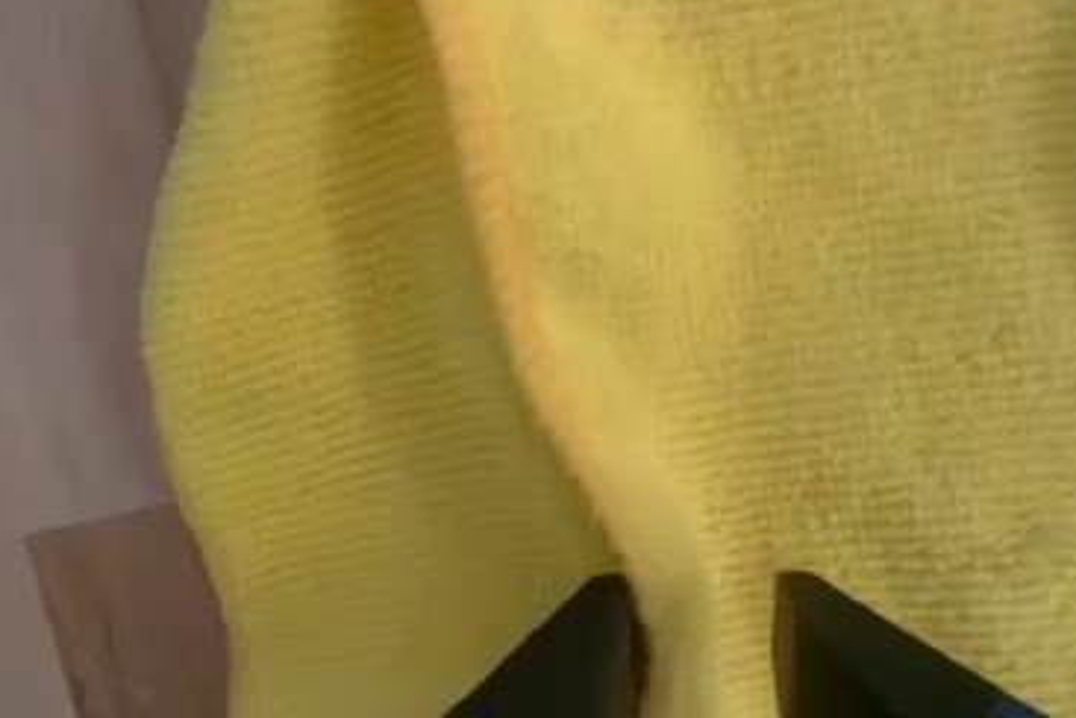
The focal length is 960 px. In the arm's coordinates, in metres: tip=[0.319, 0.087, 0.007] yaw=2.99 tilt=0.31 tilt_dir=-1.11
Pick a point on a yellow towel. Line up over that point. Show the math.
Yellow towel: pixel (933, 257)
Where the gripper would land: (703, 606)
Error right in the picture: about 0.025 m
Error up in the picture: about 0.040 m
Picture right, in the arm's axes = (cos(yaw), sin(yaw)) = (cos(2.99), sin(2.99)) = (-0.989, 0.151)
Picture up, in the arm's axes = (-sin(yaw), cos(yaw)) = (-0.151, -0.989)
Move = error right * picture right + error up * picture up = 0.025 * (-0.989, 0.151) + 0.040 * (-0.151, -0.989) = (-0.031, -0.036) m
Target = tip + move = (0.319, 0.087) + (-0.031, -0.036) = (0.288, 0.051) m
Length of the move = sqrt((-0.031)^2 + (-0.036)^2) = 0.048 m
Lined up to begin with (within 0.02 m)? 0.048 >= 0.02, so no
